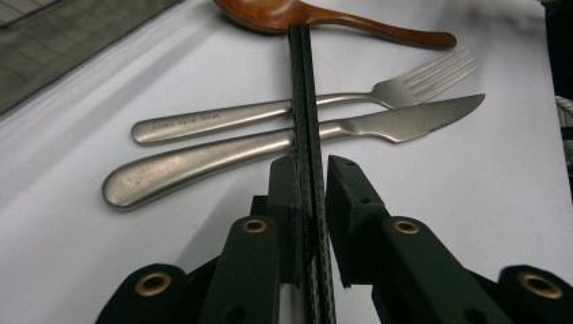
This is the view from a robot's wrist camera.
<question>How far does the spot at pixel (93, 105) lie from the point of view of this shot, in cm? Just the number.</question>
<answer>13.3</answer>
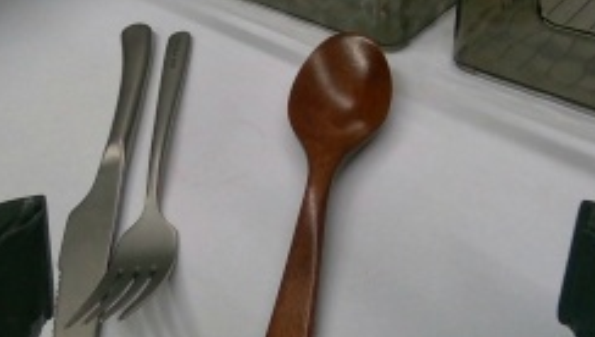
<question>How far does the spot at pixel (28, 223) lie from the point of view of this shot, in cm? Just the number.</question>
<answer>7.7</answer>
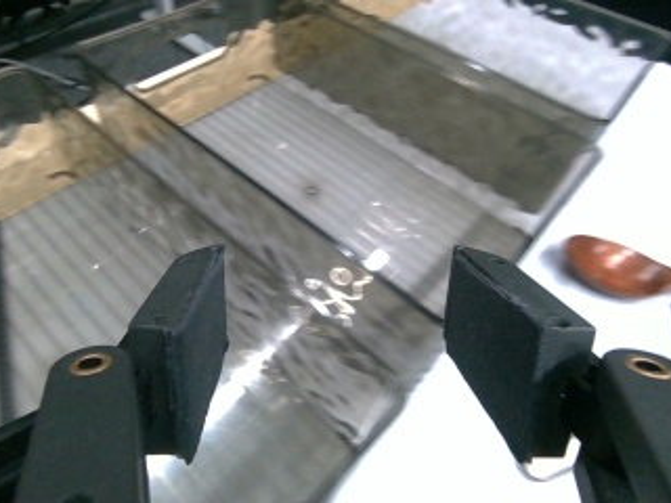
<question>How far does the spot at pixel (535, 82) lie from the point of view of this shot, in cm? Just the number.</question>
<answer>41.6</answer>
